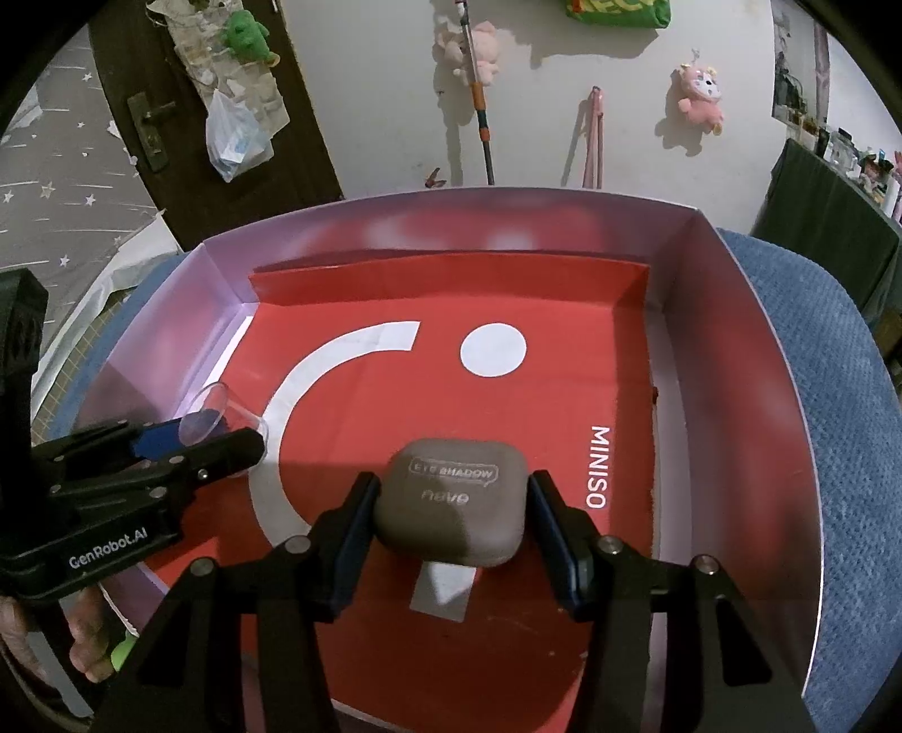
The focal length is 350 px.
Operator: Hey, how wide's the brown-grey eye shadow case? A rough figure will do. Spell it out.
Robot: Two inches.
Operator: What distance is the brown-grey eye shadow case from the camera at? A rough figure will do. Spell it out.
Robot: Four inches.
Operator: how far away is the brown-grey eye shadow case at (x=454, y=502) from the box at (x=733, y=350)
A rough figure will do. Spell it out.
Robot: Four inches.
